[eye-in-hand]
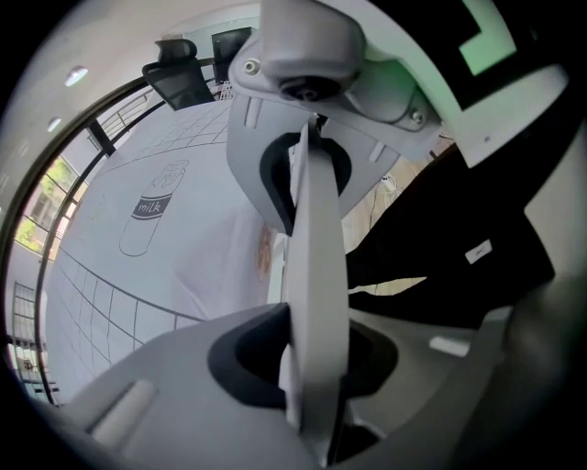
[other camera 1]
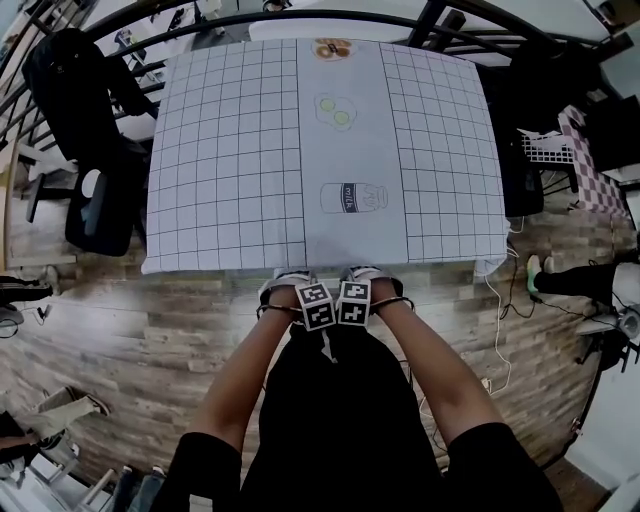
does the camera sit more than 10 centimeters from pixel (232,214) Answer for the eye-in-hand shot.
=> Yes.
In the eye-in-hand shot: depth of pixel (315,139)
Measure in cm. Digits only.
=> 10
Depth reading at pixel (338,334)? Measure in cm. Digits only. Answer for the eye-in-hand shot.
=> 6
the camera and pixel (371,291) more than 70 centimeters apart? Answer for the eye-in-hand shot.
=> Yes.
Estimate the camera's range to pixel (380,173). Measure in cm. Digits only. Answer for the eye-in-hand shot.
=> 8
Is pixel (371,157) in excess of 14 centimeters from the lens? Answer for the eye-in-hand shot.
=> No.
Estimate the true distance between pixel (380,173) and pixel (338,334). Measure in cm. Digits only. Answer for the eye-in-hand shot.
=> 10
